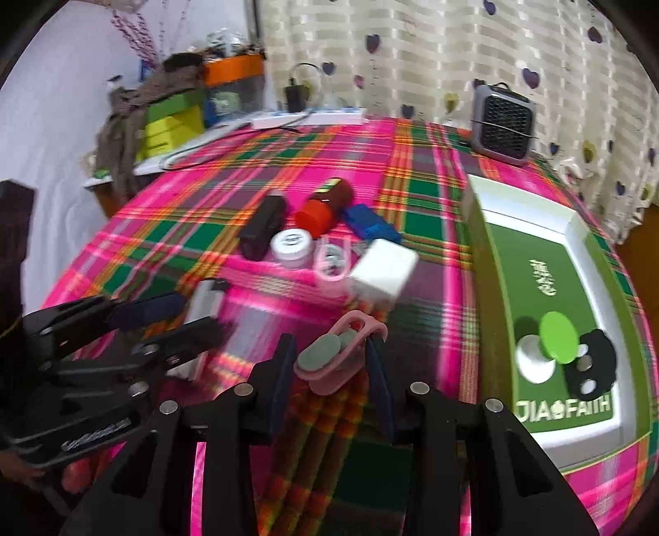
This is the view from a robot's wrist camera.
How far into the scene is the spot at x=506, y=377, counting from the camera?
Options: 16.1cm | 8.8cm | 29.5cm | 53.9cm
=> 8.8cm
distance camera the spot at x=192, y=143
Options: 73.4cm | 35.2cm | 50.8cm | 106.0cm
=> 50.8cm
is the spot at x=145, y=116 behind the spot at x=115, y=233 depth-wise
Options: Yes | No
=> Yes
